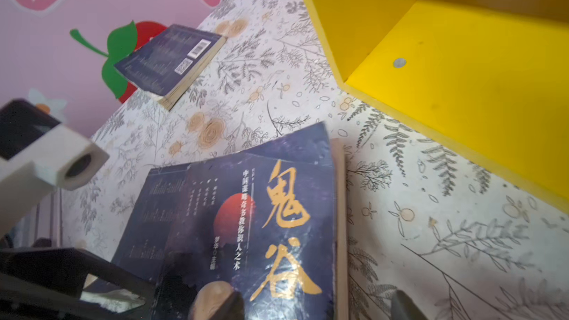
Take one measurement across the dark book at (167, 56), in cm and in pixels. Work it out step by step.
Physical size ≈ 12.9 cm
Edges: (141, 88), (191, 28)
Size in pixels = sqrt((191 - 141)^2 + (88 - 28)^2) = 78 px
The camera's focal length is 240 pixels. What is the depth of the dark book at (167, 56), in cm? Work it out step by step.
Distance = focal length * physical size / size in pixels = 240 * 12.9 / 78 = 39.7 cm
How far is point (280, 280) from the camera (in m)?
0.141
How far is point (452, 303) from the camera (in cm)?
12.7
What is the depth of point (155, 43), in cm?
41.8
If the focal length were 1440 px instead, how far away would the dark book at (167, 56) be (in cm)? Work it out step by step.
Distance = focal length * physical size / size in pixels = 1440 * 12.9 / 78 = 238.2 cm
